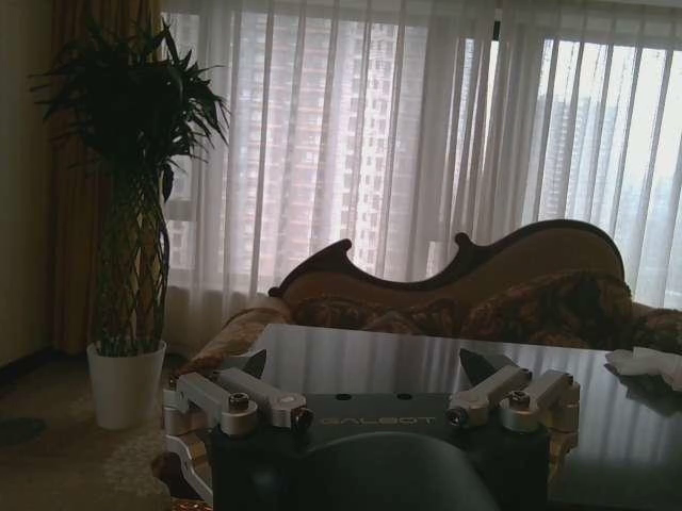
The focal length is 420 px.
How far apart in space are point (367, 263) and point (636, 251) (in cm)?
167.8

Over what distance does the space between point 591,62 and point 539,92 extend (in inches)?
13.86

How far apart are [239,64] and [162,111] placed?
2.916 feet

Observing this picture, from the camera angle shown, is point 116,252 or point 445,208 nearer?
point 116,252

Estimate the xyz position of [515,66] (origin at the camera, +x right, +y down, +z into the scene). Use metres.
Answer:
(1.041, -1.154, 2.484)

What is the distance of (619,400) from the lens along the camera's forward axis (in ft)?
1.75

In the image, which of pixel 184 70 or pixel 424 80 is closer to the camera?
pixel 184 70

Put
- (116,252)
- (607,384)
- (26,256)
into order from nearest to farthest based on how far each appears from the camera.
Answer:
(607,384)
(116,252)
(26,256)

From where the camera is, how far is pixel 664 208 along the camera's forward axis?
8.371 ft

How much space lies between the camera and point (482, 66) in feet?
8.09

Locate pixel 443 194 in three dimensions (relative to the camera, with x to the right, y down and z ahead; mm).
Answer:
(622, -397, 2532)

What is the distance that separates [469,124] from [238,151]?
4.552 feet

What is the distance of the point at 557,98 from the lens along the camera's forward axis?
2.50 metres

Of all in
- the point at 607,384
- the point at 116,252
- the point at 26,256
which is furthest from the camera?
the point at 26,256

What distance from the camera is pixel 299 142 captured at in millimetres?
2483

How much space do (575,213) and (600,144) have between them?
442 mm

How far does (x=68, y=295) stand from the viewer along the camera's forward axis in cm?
235.9

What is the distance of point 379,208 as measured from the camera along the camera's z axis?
2.53 m

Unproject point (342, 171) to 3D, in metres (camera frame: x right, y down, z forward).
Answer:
(0.011, -0.525, 2.504)

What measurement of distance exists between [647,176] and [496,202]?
37.06 inches

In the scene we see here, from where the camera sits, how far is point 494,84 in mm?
2491

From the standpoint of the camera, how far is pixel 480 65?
246.7cm

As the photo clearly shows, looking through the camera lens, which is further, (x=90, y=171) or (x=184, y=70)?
(x=90, y=171)
